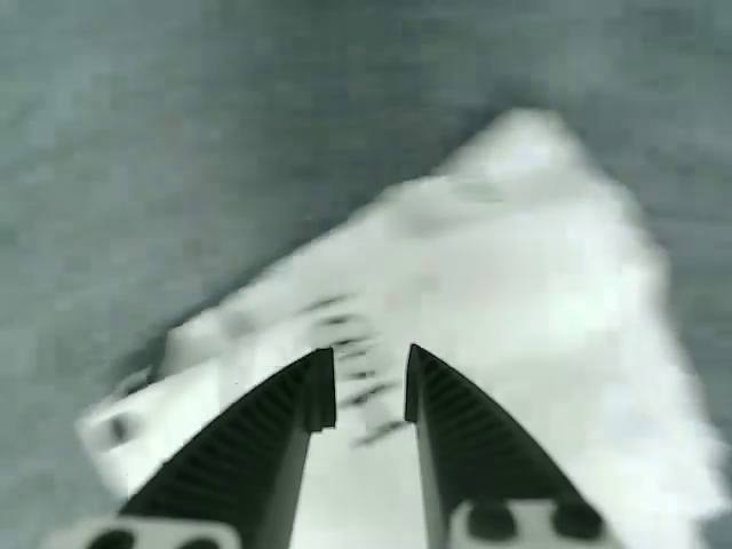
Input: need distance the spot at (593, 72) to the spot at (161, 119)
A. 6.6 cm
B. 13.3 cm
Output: B
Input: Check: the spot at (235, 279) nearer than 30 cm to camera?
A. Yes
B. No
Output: A
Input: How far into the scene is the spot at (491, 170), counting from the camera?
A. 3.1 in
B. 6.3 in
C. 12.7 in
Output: B
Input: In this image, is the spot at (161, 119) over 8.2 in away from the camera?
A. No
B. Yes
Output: A
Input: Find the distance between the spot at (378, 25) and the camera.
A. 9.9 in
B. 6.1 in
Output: B
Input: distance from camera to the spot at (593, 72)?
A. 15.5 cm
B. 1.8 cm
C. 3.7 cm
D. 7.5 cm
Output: A
